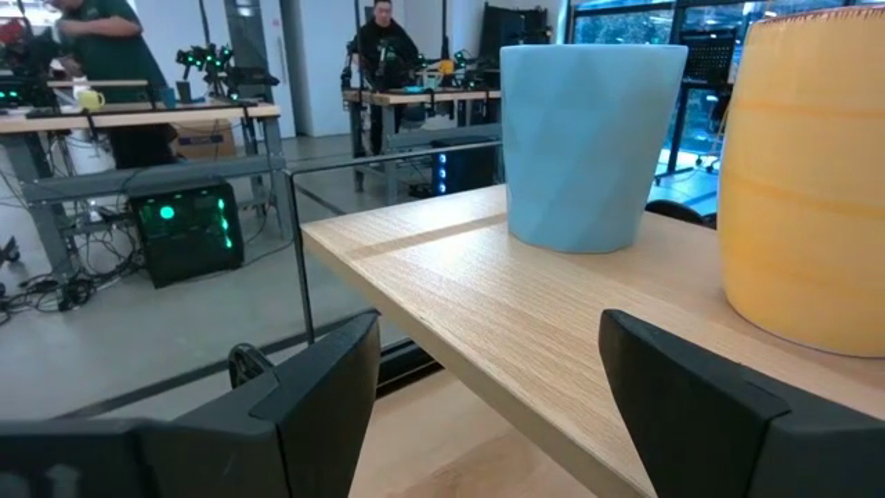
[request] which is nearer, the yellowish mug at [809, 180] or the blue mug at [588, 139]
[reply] The yellowish mug
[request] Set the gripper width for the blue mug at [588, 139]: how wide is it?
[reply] 0.078 meters
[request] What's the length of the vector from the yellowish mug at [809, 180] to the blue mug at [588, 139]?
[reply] 0.088 meters
